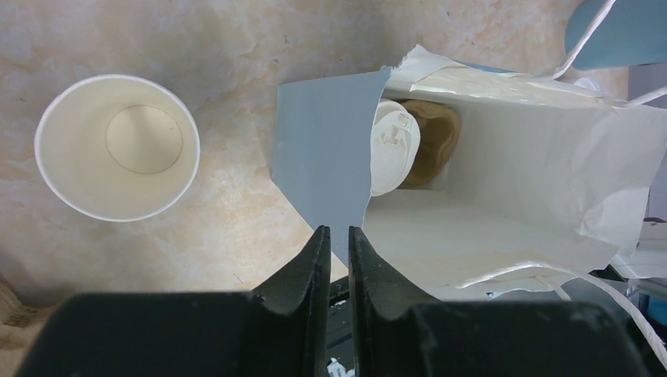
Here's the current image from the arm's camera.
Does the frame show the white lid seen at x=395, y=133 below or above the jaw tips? The white lid seen at x=395, y=133 appears above the jaw tips in the frame.
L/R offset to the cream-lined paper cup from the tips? From here, 19.4 centimetres left.
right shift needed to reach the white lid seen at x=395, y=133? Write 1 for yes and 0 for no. 1
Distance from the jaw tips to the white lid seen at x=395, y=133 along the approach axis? 16.3 centimetres more.
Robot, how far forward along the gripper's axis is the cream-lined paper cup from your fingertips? About 14.1 centimetres along the axis.
